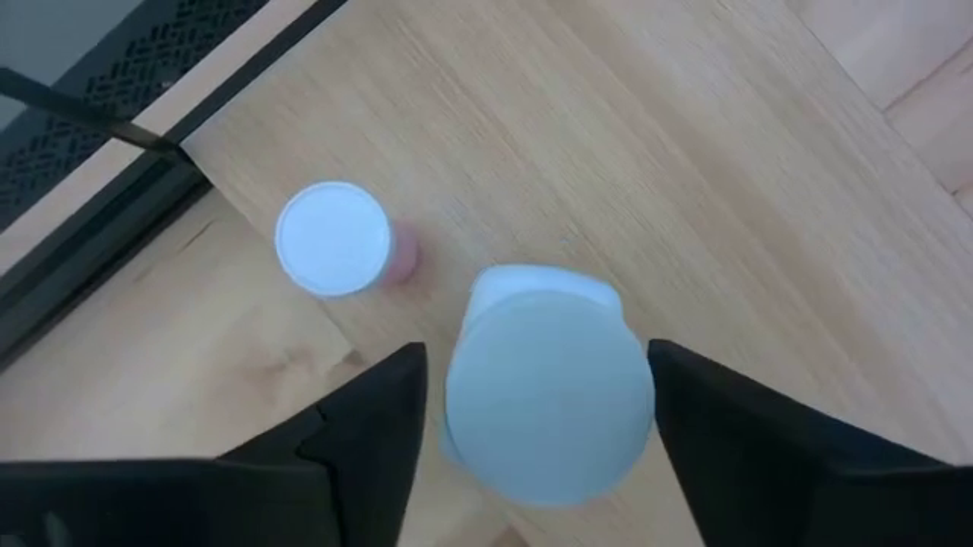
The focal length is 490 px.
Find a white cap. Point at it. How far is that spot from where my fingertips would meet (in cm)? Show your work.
Where the fingertips would meet: at (537, 364), depth ≈ 11.0 cm
White cap: at (336, 237), depth ≈ 11.1 cm
Ahead = object depth − fingertip depth = 11.1 − 11.0 = 0.1 cm
Right of the fingertips ≈ -4.5 cm
Down from the fingertips ≈ -2.8 cm
Distance = √(ahead² + right² + down²) = √(0.1² + (-4.5)² + (-2.8)²) = 5.3 cm
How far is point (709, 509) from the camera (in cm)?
8.1
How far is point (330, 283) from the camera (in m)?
0.111
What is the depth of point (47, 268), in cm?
20.0
